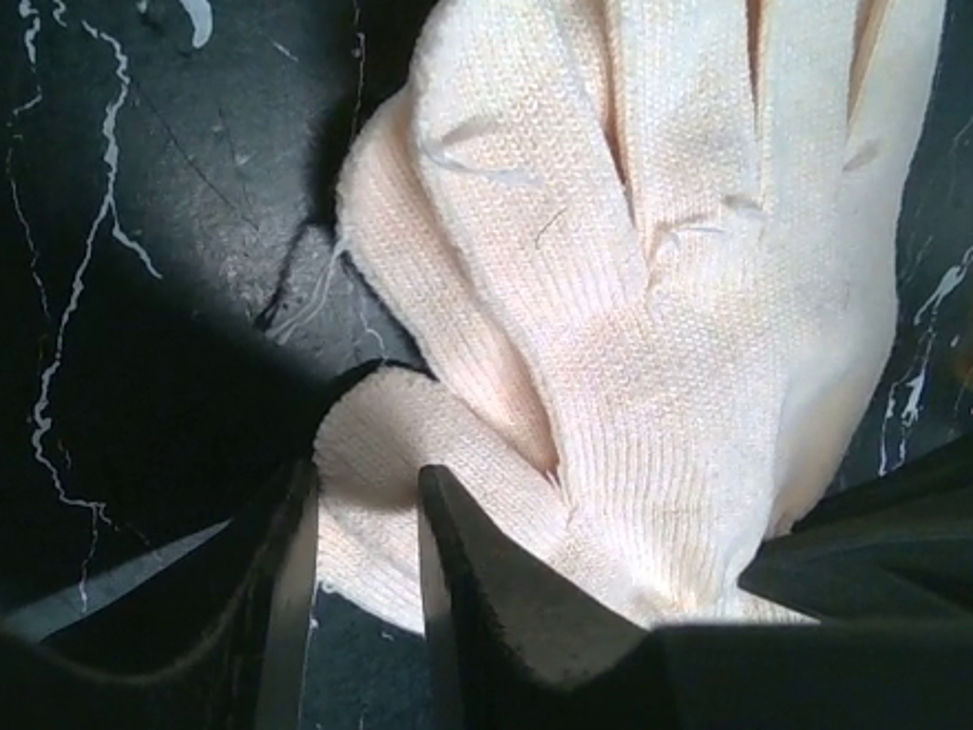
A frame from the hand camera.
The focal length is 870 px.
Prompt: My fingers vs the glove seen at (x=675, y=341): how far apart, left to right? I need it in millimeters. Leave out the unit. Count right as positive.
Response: +56

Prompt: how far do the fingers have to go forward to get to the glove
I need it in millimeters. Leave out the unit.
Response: 25

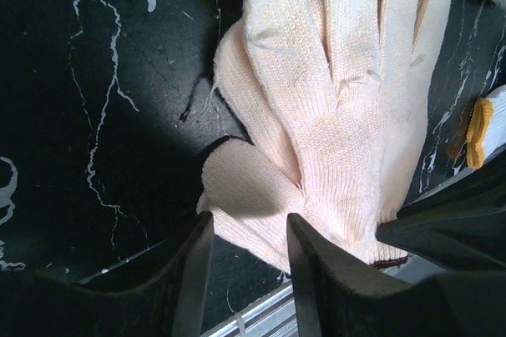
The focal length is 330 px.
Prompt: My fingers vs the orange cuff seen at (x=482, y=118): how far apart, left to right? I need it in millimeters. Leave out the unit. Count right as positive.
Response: +194

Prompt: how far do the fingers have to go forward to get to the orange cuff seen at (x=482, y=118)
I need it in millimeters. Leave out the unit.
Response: 133

